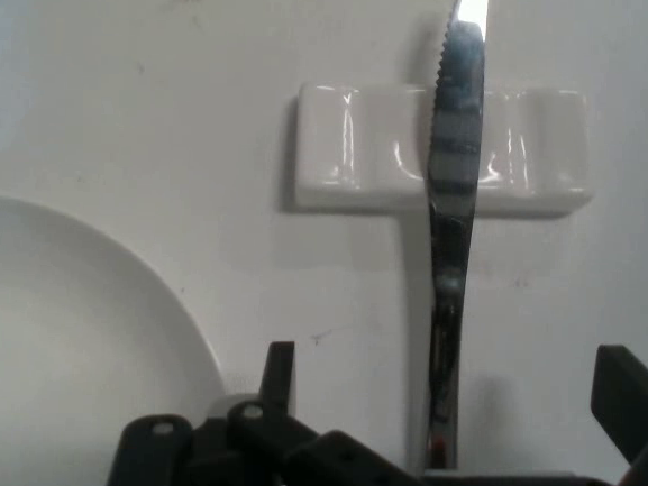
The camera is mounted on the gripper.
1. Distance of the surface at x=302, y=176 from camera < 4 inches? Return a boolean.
False
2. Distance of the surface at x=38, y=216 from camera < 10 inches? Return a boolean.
True
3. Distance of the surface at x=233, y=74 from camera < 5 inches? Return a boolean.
False
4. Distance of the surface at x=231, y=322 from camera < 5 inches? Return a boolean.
False
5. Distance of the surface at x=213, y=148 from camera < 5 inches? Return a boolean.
False
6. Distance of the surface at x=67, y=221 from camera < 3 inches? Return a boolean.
False
